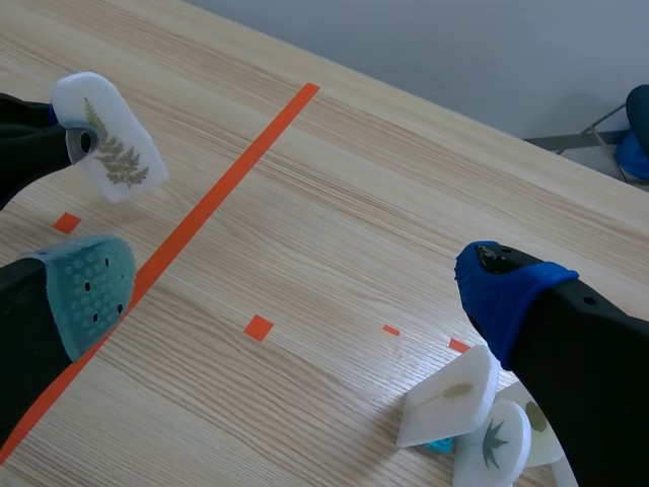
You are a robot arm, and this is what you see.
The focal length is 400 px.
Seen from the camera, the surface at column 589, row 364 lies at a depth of 7.2 centimeters.
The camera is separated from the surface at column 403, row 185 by 46.3 centimeters.
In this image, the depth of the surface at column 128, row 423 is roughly 30.0 centimeters.
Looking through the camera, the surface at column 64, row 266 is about 8.4 centimeters away.
